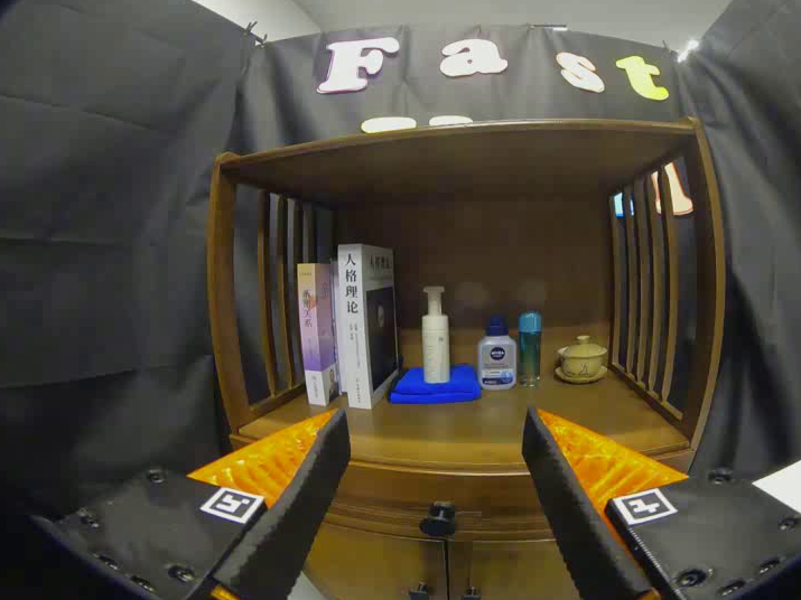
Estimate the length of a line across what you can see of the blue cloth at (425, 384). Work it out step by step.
Actual span ≈ 12.2 cm
Endpoints: (393, 387), (476, 381)
Span in the image = √((476 − 393)² + (387 − 381)²) = 83 px
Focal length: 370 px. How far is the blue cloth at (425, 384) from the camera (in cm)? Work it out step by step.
Depth = focal length × actual span / span in the image = 370 × 12.2 / 83 = 54.4 cm
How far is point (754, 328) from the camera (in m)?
0.765
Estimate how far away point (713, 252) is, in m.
0.289
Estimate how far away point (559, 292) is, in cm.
63.6
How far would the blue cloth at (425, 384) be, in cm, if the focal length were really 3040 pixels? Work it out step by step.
Depth = focal length × actual span / span in the image = 3040 × 12.2 / 83 = 446.8 cm
